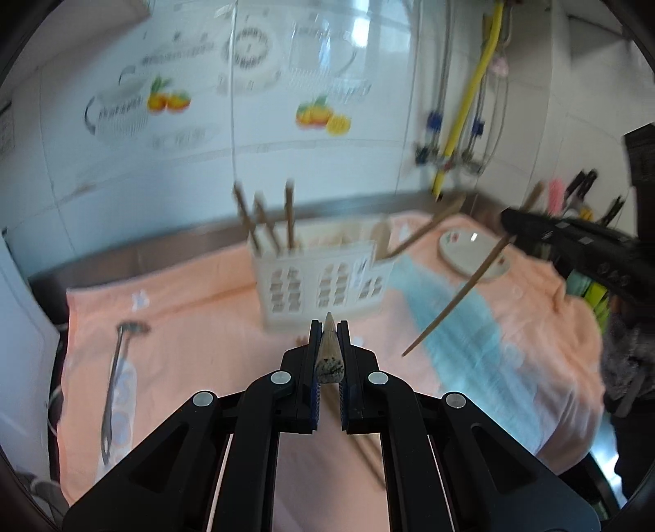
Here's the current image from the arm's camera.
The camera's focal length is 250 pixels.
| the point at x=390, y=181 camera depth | 49.7 centimetres |
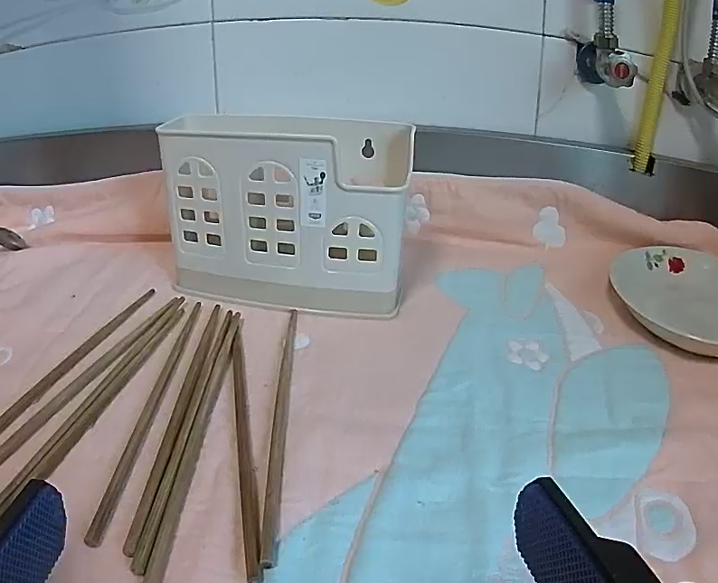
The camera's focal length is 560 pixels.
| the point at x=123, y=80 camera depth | 52.8 centimetres |
